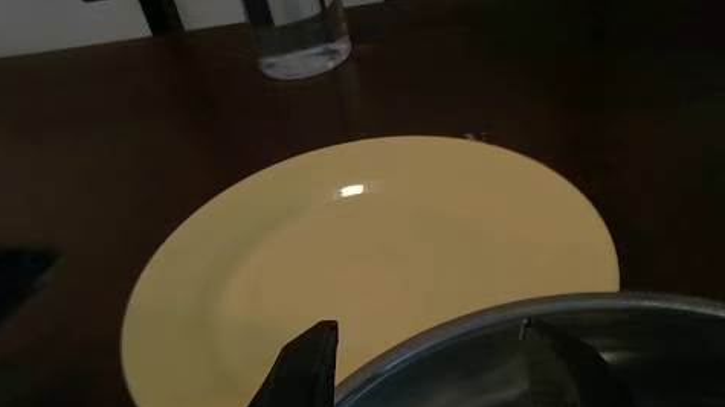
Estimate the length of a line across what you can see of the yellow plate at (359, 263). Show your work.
Physical size ~ 20.6 cm
Opposite edges: (123, 364), (560, 178)
Size in pixels = sqrt((560 - 123)**2 + (364 - 178)**2) = 475 px
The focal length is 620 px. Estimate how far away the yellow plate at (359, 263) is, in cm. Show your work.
Depth = focal length * physical size / size in pixels = 620 * 20.6 / 475 = 26.9 cm
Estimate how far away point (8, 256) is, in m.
0.235
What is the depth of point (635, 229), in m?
0.264
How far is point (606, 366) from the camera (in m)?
0.090
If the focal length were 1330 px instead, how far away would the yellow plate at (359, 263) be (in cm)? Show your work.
Depth = focal length * physical size / size in pixels = 1330 * 20.6 / 475 = 57.7 cm
